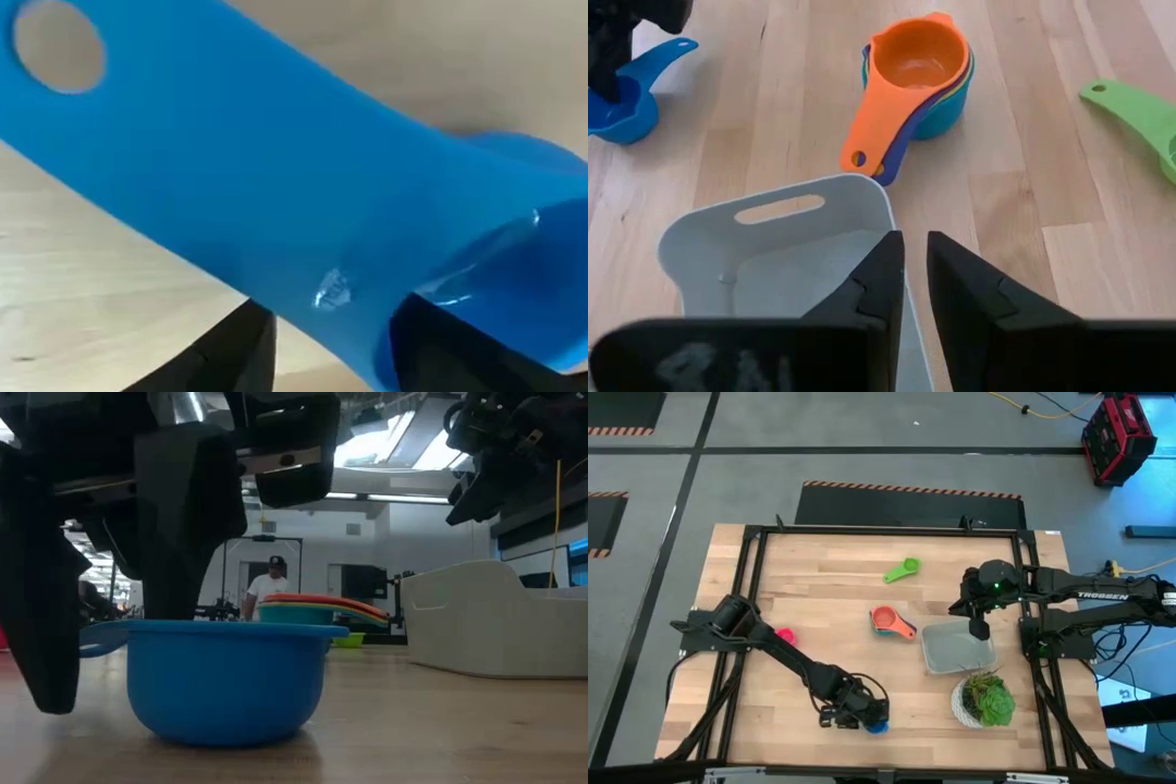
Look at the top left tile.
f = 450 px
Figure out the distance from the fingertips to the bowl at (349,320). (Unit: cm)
2.8 centimeters.
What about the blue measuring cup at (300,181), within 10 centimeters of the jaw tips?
Yes.
